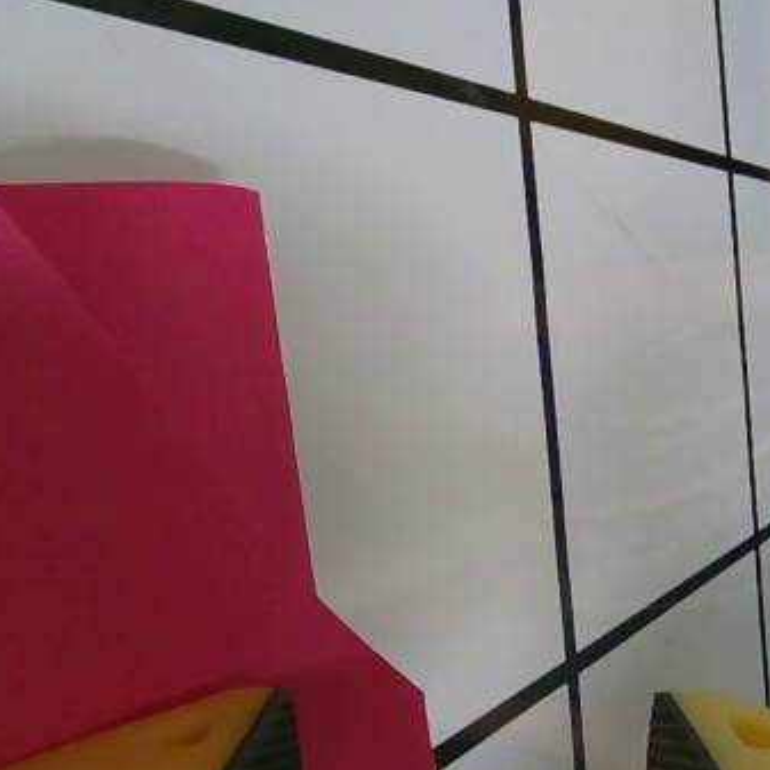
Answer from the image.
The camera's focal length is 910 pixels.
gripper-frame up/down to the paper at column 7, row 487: 3.2cm up.
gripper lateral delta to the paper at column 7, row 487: 4.0cm to the left.
